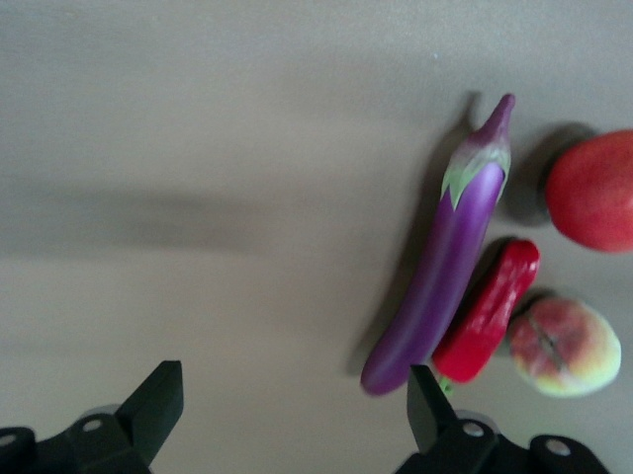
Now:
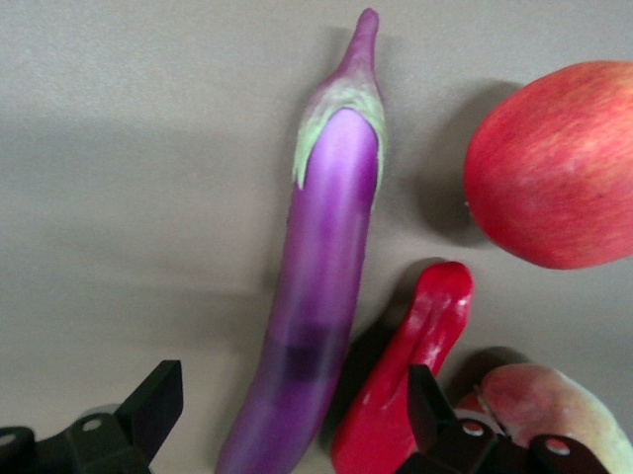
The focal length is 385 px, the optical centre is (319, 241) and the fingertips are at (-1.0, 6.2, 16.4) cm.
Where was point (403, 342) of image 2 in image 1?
[493, 288]
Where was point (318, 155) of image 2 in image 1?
[471, 190]
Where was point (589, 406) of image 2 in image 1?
[601, 323]
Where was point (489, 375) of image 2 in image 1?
[536, 305]
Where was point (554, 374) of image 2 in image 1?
[580, 305]
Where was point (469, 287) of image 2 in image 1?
[537, 258]
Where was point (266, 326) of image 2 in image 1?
[407, 284]
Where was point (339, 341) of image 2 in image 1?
[461, 291]
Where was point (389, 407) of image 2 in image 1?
[482, 329]
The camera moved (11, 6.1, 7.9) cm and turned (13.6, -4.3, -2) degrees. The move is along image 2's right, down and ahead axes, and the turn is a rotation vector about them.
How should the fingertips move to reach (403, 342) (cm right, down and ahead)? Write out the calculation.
Same point in image 1: (493, 288)
Lens distortion: small
With the camera's turn undone = (493, 288) rotated by (-13.6, 4.3, 2) degrees = (538, 397)
Parallax in x = 538 - 403 = 135 px
Pixels from centre = 538 - 319 = 219 px
Depth = (focal length * move right - pixels from centre * move ahead) / parallax = (385 * 11 - 219 * 7.9) / 135 = (4235 - 1730.1) / 135 = 2504.9 / 135 = 18.6 cm
Right of the camera = (x - centre x) * depth / focal length = (403 - 319) * 18.6 / 385 = 4.1 cm
Down from the camera = (y - centre y) * depth / focal length = (342 - 241) * 18.6 / 385 = 4.9 cm
Offset = (right, down, depth) - fingertips = (4.1, 4.9, 18.6) - (-1.0, 6.2, 16.4) = (5.1, -1.3, 2.2) cm
If I closed now, would that point be between the fingertips? no
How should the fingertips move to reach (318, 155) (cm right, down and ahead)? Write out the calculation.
Same point in image 1: (471, 190)
Lens distortion: small
With the camera's turn undone = (471, 190) rotated by (-13.6, 4.3, 2) degrees = (505, 288)
Parallax in x = 505 - 318 = 187 px
Pixels from centre = 505 - 319 = 186 px
Depth = (focal length * move right - pixels from centre * move ahead) / parallax = (385 * 11 - 186 * 7.9) / 187 = (4235 - 1469.4) / 187 = 2765.6 / 187 = 14.8 cm
Right of the camera = (x - centre x) * depth / focal length = (318 - 319) * 14.8 / 385 = 0.0 cm
Down from the camera = (y - centre y) * depth / focal length = (155 - 241) * 14.8 / 385 = -3.3 cm
Offset = (right, down, depth) - fingertips = (0.0, -3.3, 14.8) - (-1.0, 6.2, 16.4) = (1.0, -9.5, -1.6) cm
If I closed now, would that point be between the fingertips? no
